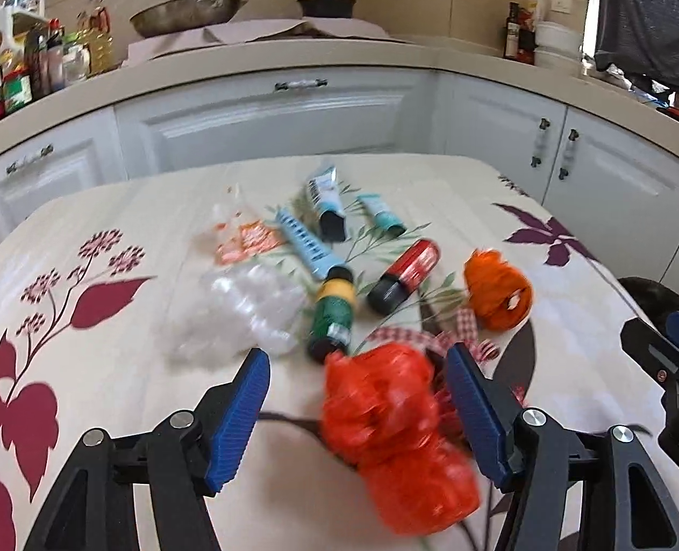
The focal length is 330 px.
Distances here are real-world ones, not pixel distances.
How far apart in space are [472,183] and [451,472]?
36.1cm

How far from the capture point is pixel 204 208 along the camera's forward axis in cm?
33.2

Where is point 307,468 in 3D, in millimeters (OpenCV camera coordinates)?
(-16, 90, 134)

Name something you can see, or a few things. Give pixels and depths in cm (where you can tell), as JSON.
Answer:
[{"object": "green bottle", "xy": [334, 318], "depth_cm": 18.1}, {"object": "table", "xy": [100, 211], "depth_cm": 34.4}, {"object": "checked ribbon", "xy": [406, 337]}, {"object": "red can", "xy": [406, 270], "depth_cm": 21.4}, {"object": "orange wad", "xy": [500, 291], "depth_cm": 18.3}, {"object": "small orange wrapper", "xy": [248, 240], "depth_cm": 26.0}]

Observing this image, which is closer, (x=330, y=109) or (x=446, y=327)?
(x=446, y=327)

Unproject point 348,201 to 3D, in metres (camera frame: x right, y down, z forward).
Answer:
(0.009, -0.077, 0.338)

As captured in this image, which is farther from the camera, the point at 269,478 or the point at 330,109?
the point at 330,109

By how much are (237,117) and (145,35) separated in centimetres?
41.6

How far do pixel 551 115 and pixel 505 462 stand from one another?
0.743 metres

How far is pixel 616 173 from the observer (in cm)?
46.1

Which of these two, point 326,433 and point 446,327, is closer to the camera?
point 326,433

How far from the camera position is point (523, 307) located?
0.583 feet

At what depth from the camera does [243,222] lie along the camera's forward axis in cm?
26.4

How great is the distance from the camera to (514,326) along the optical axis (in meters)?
0.194

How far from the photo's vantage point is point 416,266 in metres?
0.219

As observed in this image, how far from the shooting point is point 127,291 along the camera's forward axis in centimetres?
22.6

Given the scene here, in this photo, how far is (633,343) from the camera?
10.8 cm

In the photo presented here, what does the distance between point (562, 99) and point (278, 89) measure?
1.947ft
